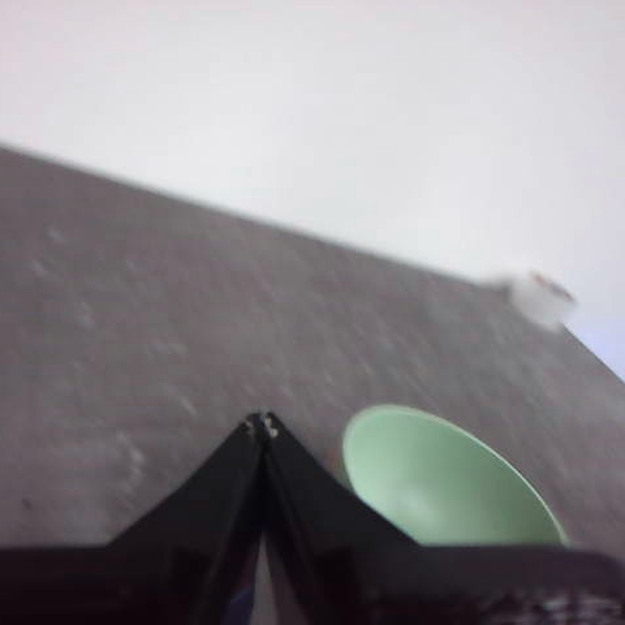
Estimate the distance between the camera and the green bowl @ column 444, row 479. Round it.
I'd estimate 0.43 m.
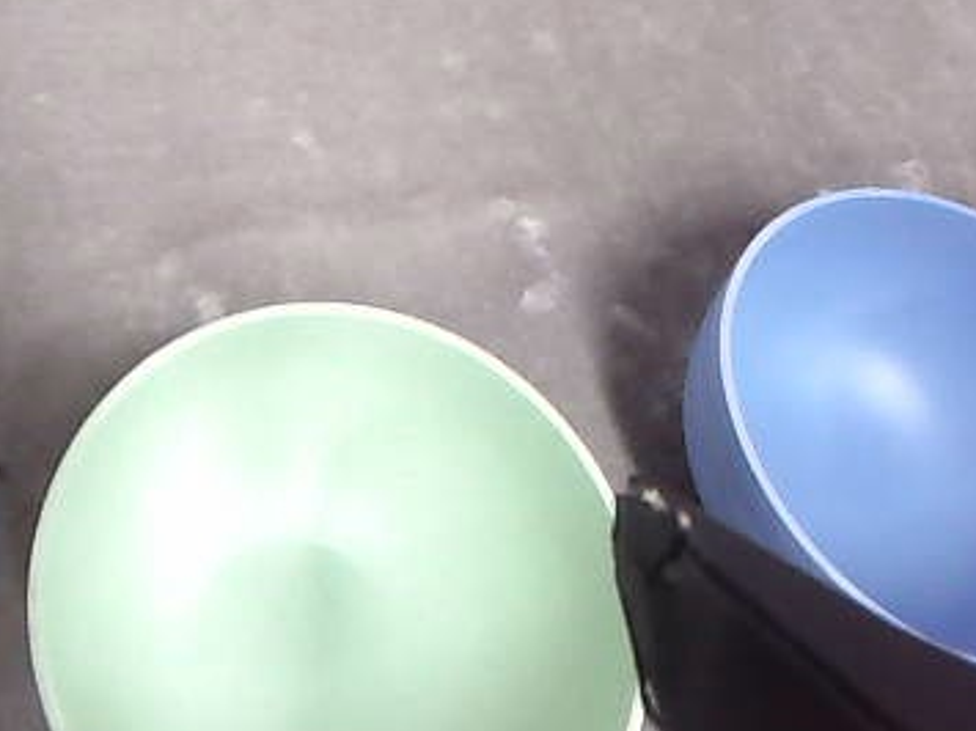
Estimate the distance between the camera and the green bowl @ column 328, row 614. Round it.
I'd estimate 0.36 m.
